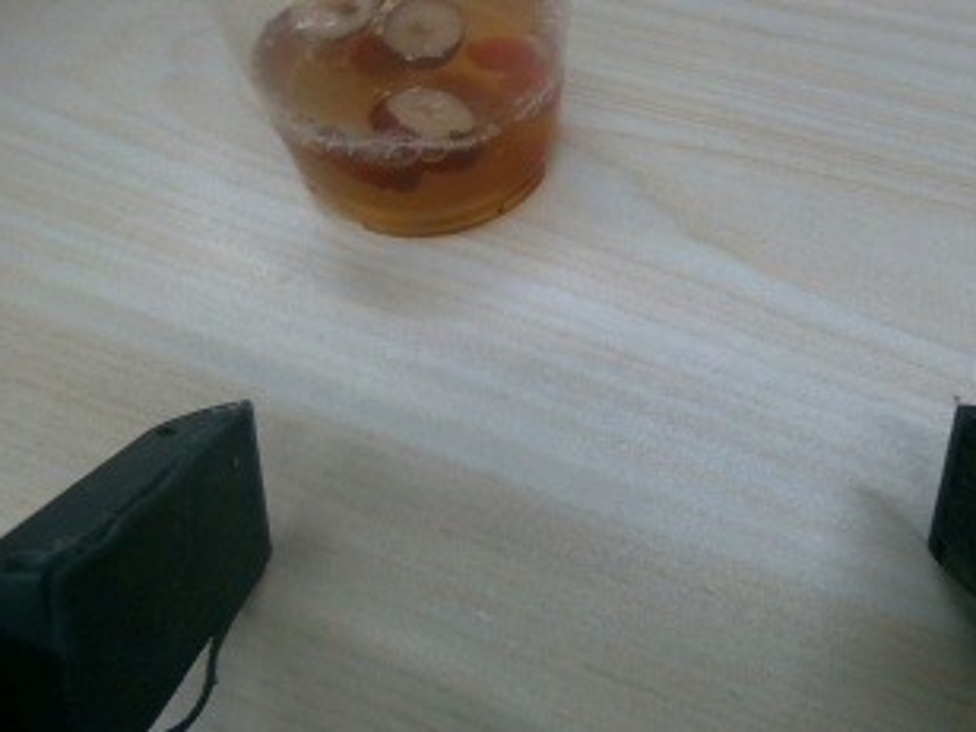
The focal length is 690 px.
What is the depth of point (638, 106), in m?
0.136
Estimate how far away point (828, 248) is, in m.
0.120
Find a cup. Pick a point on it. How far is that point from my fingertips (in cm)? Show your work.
Where the fingertips would meet: at (588, 420), depth ≈ 11.2 cm
Cup: at (407, 87), depth ≈ 10.6 cm
Ahead = object depth - fingertip depth = 10.6 - 11.2 = -0.6 cm
Right of the fingertips ≈ -2.8 cm
Down from the fingertips ≈ -5.2 cm
Distance = √(ahead² + right² + down²) = √((-0.6)² + (-2.8)² + (-5.2)²) = 5.9 cm
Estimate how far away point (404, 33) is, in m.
0.118
